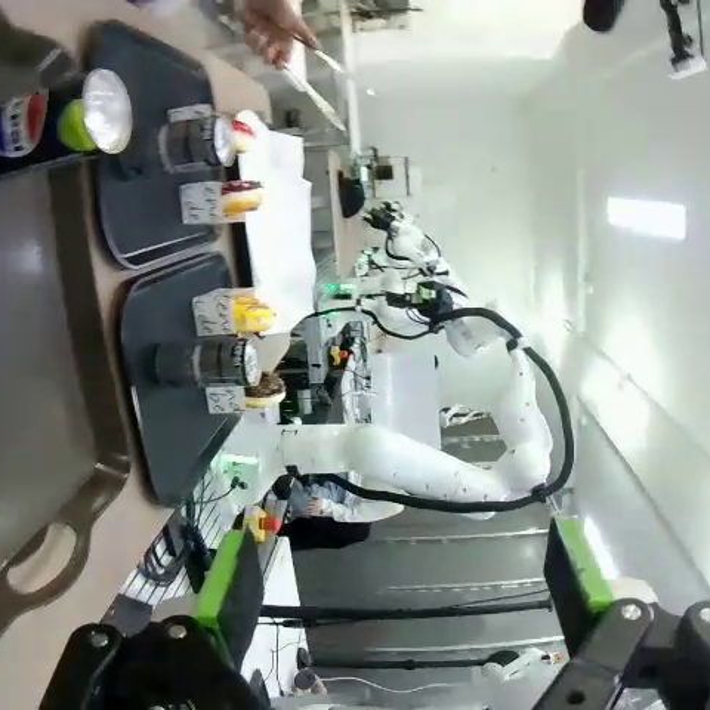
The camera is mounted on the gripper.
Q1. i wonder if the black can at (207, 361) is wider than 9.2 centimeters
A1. No

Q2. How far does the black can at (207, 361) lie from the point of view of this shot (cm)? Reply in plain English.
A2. Around 53.7 centimeters.

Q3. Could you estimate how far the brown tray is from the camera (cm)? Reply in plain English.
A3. Around 32.4 centimeters.

